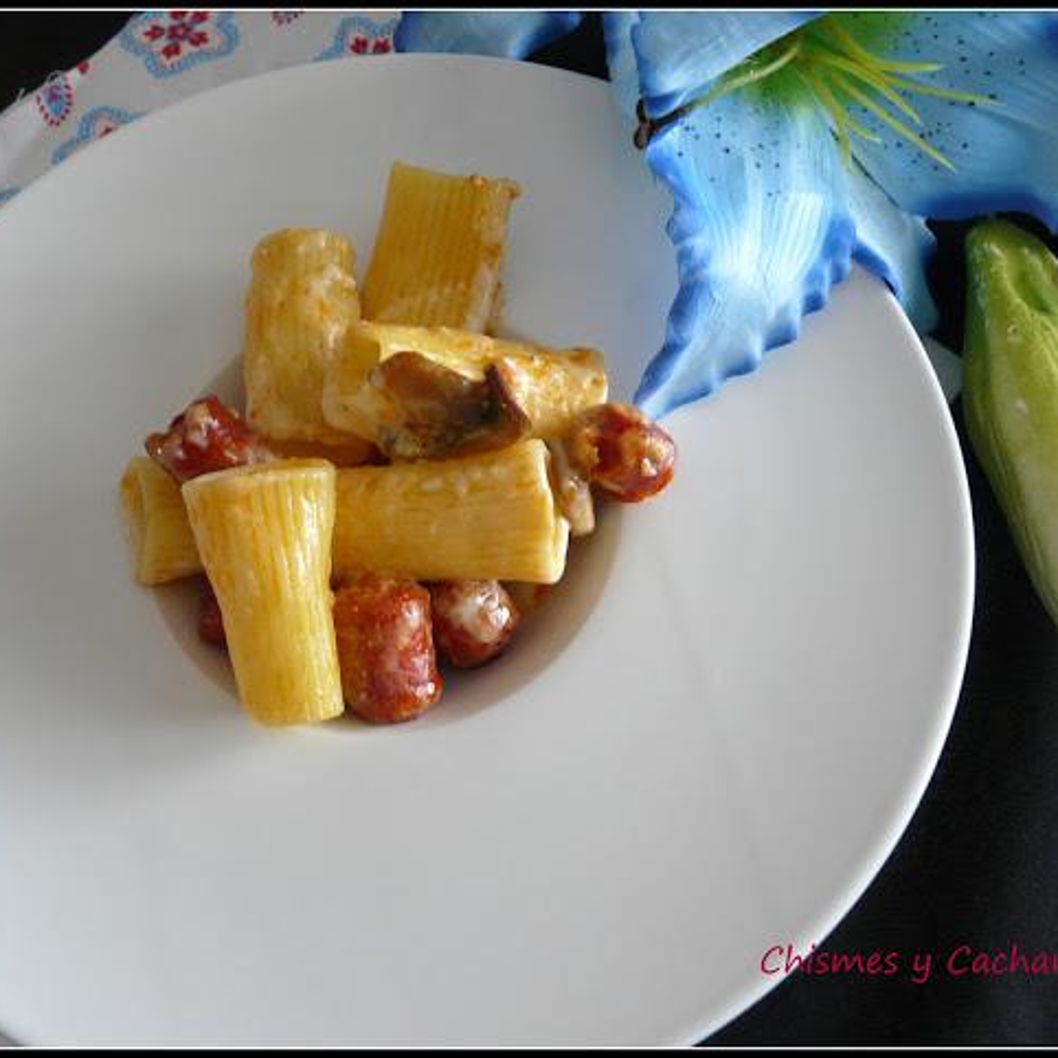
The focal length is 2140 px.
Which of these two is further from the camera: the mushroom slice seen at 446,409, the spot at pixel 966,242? In terms of distance to the camera, between the mushroom slice seen at 446,409 and the spot at pixel 966,242 the larger belongs to the spot at pixel 966,242.
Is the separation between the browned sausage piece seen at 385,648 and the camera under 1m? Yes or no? Yes.
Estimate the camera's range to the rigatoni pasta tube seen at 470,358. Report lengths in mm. The rigatoni pasta tube seen at 470,358 is at a depth of 461mm.
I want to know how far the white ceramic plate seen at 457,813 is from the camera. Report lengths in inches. In this image, the depth of the white ceramic plate seen at 457,813 is roughly 18in.
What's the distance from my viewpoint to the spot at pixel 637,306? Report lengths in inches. The spot at pixel 637,306 is at a depth of 19in.
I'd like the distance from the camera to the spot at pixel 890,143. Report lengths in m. The z-distance from the camera to the spot at pixel 890,143 is 0.53m.
